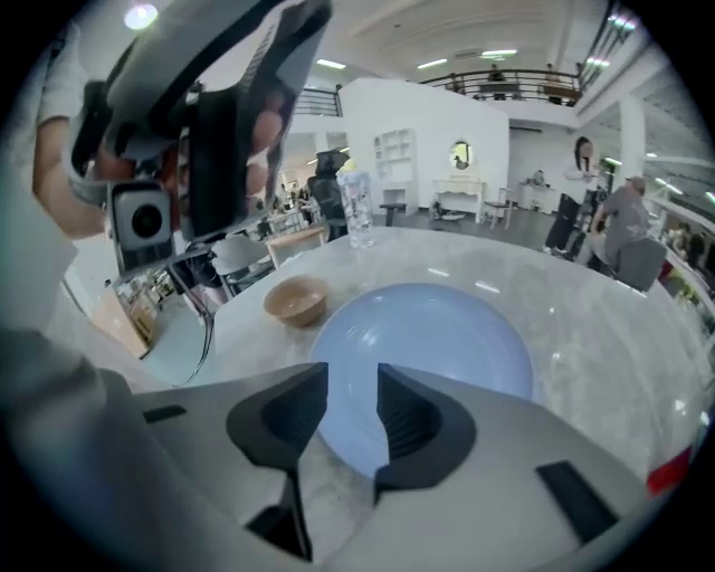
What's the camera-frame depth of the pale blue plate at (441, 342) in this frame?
It's 20.6 cm away.
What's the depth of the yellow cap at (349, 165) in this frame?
It's 38.7 cm away.
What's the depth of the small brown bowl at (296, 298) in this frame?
It's 31.5 cm away.
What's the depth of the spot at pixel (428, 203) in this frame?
It's 351.5 cm away.
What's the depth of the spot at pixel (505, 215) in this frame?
It's 257.0 cm away.
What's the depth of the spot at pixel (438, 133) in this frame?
It's 251.7 cm away.
